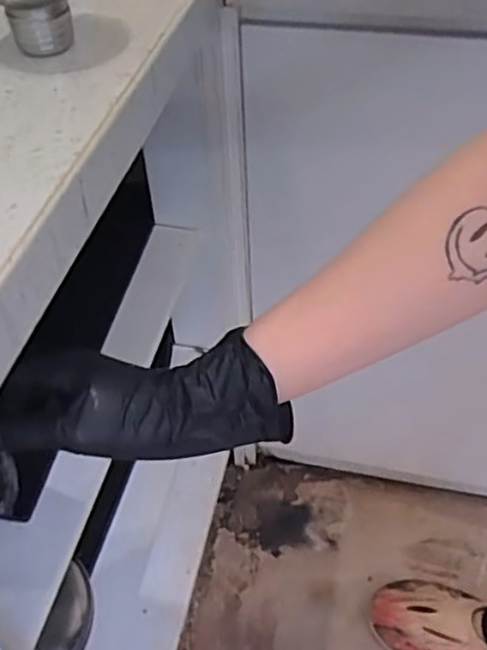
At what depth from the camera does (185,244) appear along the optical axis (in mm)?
758

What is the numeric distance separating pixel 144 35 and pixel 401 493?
2.778 feet

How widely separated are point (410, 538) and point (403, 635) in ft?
0.534

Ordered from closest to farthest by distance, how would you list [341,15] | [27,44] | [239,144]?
[27,44] → [341,15] → [239,144]

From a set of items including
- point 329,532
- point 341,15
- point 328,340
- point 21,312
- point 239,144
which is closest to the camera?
point 21,312

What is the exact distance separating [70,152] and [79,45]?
127 millimetres

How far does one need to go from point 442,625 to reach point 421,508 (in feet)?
0.672

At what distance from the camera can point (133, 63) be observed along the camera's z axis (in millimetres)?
412

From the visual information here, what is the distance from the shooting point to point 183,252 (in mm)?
765

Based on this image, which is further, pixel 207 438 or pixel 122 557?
pixel 122 557

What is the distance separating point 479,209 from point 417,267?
0.128 feet

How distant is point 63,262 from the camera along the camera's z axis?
34.2 cm

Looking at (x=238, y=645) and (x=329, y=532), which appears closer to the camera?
(x=238, y=645)

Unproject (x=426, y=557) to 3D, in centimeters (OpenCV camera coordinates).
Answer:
(27.2, 34.5, 100.9)

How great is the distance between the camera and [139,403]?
36.0 cm

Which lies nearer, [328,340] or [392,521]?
[328,340]

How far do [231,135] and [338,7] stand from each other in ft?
0.563

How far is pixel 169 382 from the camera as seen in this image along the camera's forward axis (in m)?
0.366

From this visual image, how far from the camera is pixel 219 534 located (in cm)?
103.3

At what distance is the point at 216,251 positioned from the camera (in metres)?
0.778

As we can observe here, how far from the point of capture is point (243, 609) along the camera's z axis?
38.04 inches

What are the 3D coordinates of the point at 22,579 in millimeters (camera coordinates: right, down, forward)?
(-165, 189, 505)

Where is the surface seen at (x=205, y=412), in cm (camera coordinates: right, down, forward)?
(-2.0, 4.6, 35.5)
